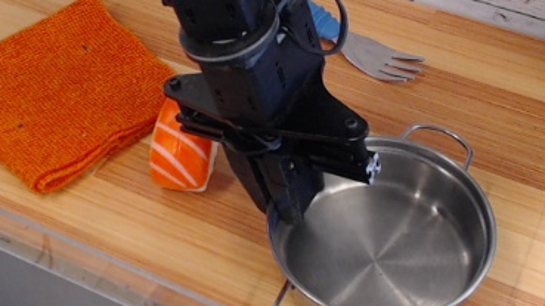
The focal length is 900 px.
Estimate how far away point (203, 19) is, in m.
0.338
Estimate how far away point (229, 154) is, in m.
0.395
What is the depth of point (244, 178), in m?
0.404
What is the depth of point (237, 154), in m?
0.392
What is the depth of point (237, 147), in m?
0.391
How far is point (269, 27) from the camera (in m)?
0.342
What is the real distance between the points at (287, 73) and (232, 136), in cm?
4.2
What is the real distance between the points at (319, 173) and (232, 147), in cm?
4.7
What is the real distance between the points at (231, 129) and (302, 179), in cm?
3.9
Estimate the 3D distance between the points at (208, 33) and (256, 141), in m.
0.070
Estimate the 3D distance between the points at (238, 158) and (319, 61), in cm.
5.6
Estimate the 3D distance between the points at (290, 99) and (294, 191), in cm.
4.2
